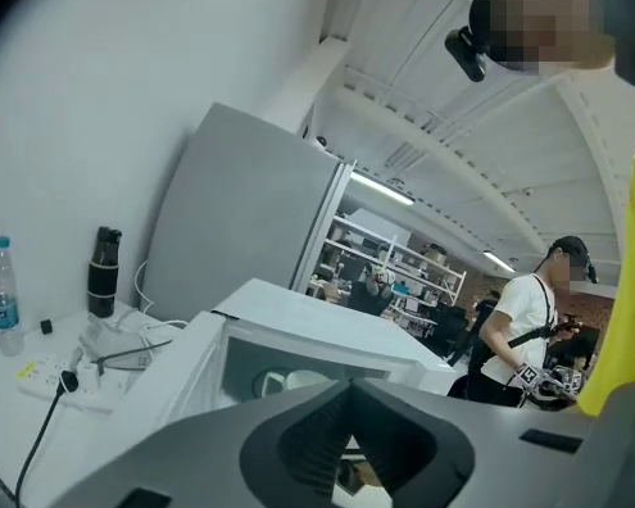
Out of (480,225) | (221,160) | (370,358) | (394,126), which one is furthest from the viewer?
(480,225)

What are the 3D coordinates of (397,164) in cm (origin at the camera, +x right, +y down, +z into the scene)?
(115.7, -139.8, 270.8)

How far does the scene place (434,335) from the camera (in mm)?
2627

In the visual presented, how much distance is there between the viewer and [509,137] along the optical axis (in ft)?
3.856

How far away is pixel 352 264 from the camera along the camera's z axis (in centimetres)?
282.3

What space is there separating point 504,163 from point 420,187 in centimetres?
151.8

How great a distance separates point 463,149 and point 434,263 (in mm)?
2207

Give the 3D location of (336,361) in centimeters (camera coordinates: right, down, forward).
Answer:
(2.4, 15.4, 25.2)

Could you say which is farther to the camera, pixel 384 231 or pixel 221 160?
pixel 384 231

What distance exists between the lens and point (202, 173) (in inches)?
24.60

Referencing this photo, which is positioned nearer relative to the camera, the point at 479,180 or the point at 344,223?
the point at 479,180

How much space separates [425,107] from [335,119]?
1216 millimetres

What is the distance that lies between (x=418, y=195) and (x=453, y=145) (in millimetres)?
1524

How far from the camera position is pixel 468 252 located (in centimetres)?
355.9

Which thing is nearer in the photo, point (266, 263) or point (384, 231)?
point (266, 263)

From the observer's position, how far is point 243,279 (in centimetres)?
65.2

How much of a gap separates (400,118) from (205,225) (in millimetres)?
2251

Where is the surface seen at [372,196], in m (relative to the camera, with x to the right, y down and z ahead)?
(1.083, -1.181, 3.795)

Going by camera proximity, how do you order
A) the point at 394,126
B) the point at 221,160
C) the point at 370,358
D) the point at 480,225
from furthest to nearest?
the point at 480,225
the point at 394,126
the point at 221,160
the point at 370,358

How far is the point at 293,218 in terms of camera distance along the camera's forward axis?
0.665 metres

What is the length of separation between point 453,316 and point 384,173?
8.859 feet

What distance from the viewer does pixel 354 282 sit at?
6.877ft

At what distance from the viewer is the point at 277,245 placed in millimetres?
662
